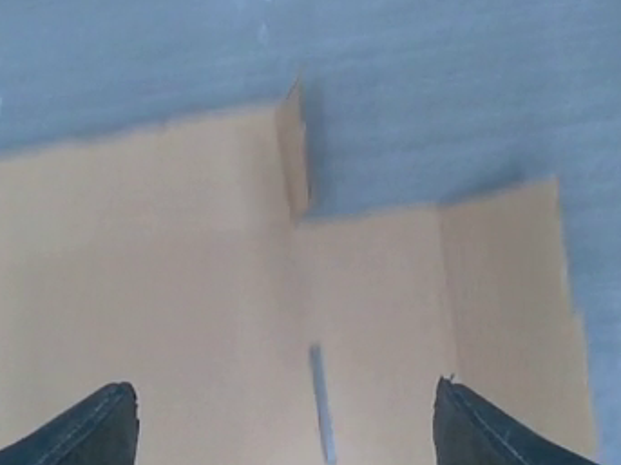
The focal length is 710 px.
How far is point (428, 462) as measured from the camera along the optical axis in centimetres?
33.0

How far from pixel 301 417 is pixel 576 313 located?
139 mm

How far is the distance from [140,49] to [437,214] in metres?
0.173

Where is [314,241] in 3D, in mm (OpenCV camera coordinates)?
(2, 5, 350)

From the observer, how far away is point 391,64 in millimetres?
358

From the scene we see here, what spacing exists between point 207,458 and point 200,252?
0.103 m

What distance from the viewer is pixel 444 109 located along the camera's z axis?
13.85 inches

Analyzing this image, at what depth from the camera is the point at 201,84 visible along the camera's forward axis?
367mm

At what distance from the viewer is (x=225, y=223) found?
35.6 cm

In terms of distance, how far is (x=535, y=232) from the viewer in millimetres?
339

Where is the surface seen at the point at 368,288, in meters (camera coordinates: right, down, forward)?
(0.028, 0.028, 0.344)

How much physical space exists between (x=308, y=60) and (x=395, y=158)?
0.215ft

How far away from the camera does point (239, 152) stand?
0.360 m

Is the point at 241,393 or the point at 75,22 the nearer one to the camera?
the point at 241,393

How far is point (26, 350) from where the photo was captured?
1.176ft

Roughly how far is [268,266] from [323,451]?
0.094 m

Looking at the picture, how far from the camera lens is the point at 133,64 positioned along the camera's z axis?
0.372m

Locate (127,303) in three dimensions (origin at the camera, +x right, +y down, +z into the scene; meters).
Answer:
(-0.093, 0.036, 0.356)

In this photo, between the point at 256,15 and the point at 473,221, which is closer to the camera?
the point at 473,221

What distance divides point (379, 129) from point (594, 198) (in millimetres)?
106

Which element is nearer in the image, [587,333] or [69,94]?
[587,333]
